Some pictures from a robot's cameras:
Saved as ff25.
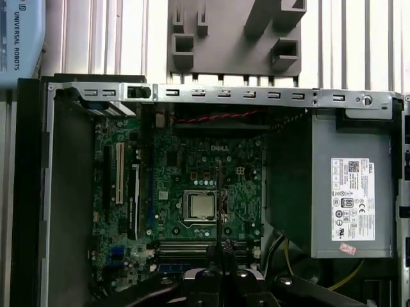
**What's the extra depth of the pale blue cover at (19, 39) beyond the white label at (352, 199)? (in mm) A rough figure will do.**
99mm

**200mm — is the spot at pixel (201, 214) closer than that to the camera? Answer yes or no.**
no

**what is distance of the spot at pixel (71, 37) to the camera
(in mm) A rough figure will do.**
381mm

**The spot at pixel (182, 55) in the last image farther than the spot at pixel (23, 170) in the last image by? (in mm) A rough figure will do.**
138mm

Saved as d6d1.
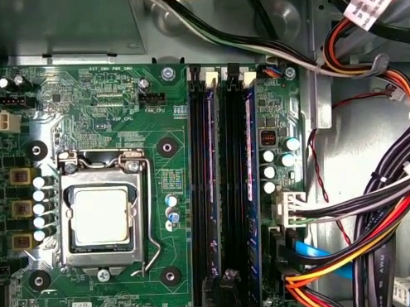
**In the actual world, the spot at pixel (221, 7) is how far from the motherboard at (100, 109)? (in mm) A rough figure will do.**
100mm

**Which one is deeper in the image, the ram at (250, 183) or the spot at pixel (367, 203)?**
the ram at (250, 183)

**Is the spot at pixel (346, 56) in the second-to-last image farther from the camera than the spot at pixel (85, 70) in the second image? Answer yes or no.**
yes

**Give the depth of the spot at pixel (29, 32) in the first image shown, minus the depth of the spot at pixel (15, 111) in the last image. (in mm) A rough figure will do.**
151mm

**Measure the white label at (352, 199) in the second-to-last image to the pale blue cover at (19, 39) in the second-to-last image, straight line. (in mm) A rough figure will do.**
448mm

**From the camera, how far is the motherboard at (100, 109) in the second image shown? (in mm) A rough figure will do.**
191mm

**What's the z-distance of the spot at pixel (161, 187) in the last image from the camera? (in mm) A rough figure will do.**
192mm

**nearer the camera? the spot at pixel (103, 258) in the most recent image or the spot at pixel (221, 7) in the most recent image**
the spot at pixel (103, 258) in the most recent image

